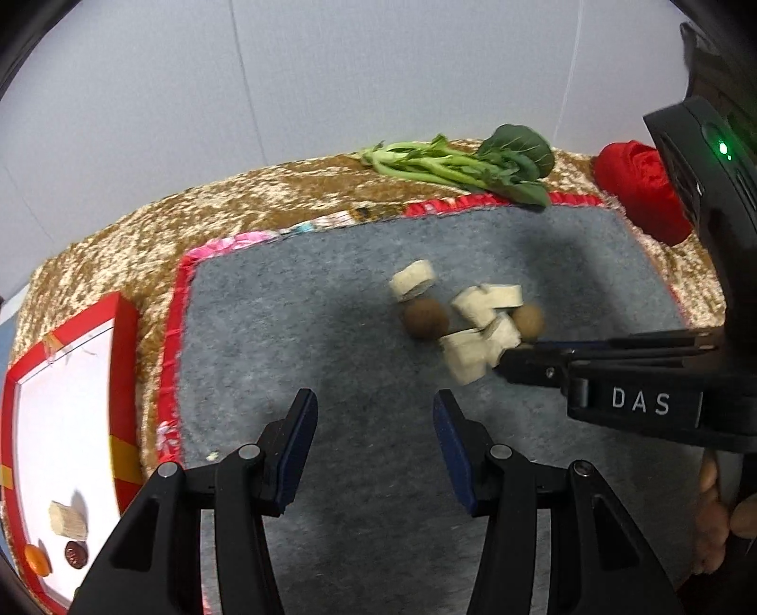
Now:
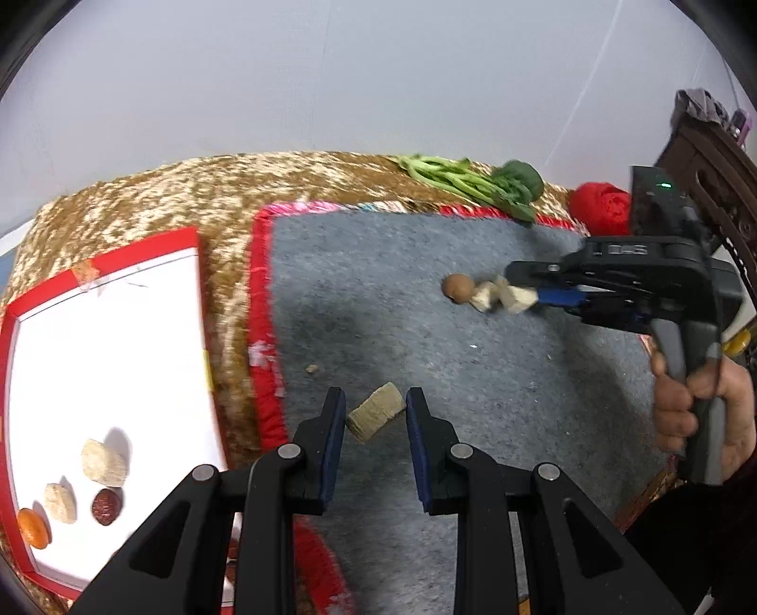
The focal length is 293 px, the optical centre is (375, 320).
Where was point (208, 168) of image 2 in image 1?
[153, 213]
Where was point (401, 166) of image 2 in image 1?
[365, 162]
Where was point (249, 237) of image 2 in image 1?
[173, 291]
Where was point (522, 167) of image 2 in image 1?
[517, 132]
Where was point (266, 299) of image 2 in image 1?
[174, 370]
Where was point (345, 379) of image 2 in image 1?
hidden
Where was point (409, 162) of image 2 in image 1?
[371, 155]
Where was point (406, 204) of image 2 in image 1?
[356, 212]
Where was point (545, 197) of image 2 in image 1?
[562, 168]
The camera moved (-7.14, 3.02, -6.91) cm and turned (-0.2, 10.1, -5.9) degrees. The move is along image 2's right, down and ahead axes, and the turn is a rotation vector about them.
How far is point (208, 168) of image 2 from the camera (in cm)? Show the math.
In image 1: (153, 213)
Lens distortion: too large to triangulate
Estimated depth ≈ 25.5 cm
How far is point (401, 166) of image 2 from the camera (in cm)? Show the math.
In image 1: (365, 162)
Lens distortion: too large to triangulate
Estimated depth ≈ 32.4 cm
